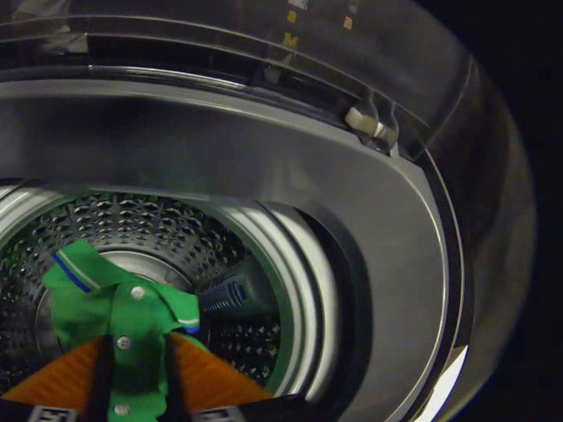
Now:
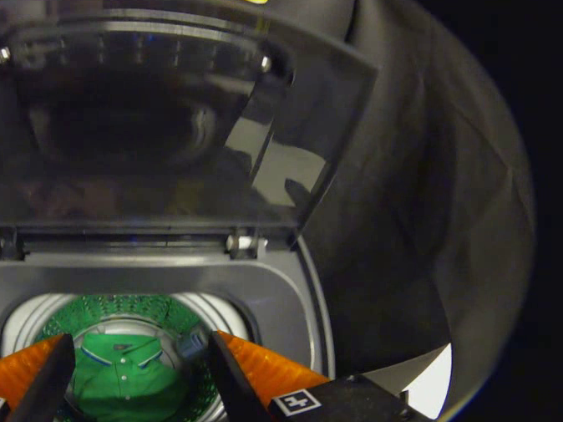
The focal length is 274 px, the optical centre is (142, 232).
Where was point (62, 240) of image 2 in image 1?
[35, 57]
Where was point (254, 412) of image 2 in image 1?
on the gripper
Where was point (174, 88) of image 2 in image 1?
out of view
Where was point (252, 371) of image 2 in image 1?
on the gripper
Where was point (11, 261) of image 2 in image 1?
out of view
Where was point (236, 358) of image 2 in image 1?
on the gripper
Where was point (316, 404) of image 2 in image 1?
on the gripper
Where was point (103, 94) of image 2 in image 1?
out of view
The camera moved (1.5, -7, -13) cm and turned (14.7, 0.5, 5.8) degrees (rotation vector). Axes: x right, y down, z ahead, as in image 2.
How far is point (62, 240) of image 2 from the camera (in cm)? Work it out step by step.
In image 1: (35, 57)
Lens distortion: too large to triangulate
Depth ≈ 24.6 cm
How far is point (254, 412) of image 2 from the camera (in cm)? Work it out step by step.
In image 1: it moves with the camera, so can't triangulate
Depth ≈ 7.0 cm
